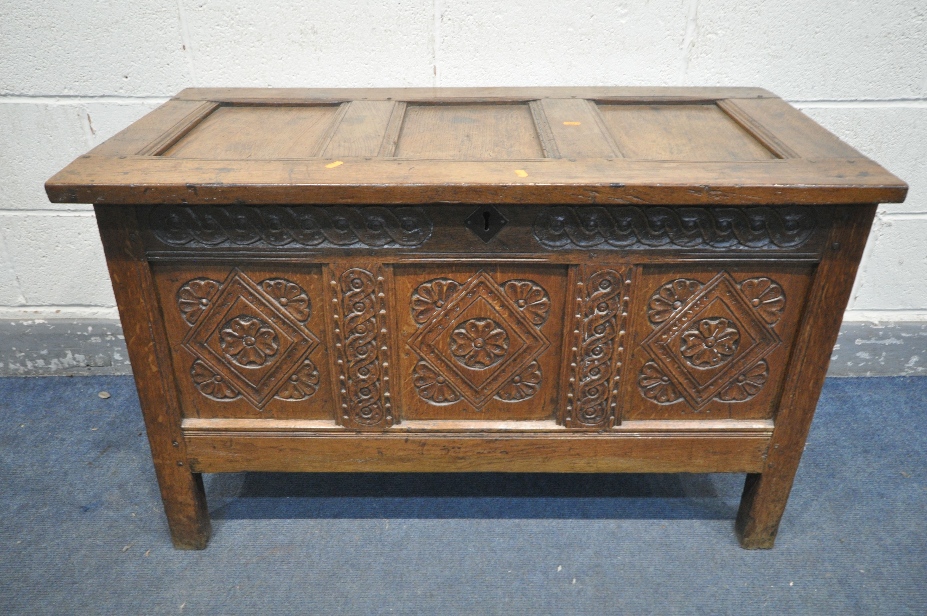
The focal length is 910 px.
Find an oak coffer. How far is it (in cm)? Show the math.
Position in the image: (480, 282)
Endpoints: (117, 282), (850, 282)
Size in the image = 850 − 117 = 733 px
Real size ≈ 107.3 cm
Distance = focal length × real size / size in the image = 910 × 107.3 / 733 = 133.2 cm
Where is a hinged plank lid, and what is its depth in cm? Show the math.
Position in the image: (474, 152)
Endpoints: (52, 178), (902, 185)
Size in the image = √((902 − 52)² + (185 − 178)²) = 850 px
Real size ≈ 121.9 cm
Distance = focal length × real size / size in the image = 910 × 121.9 / 850 = 130.5 cm
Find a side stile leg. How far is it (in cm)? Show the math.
Position in the image: (154, 375)
Endpoints: (112, 205), (193, 547)
Size in the image = √((193 − 112)² + (547 − 205)²) = 351 px
Real size ≈ 52.4 cm
Distance = focal length × real size / size in the image = 910 × 52.4 / 351 = 135.9 cm
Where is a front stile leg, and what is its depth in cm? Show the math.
Position in the image: (804, 377)
Endpoints: (751, 547), (859, 205)
Size in the image = √((859 − 751)² + (547 − 205)²) = 359 px
Real size ≈ 53.2 cm
Distance = focal length × real size / size in the image = 910 × 53.2 / 359 = 134.9 cm
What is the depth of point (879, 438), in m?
1.756
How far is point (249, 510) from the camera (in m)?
1.582
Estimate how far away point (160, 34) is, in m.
1.655
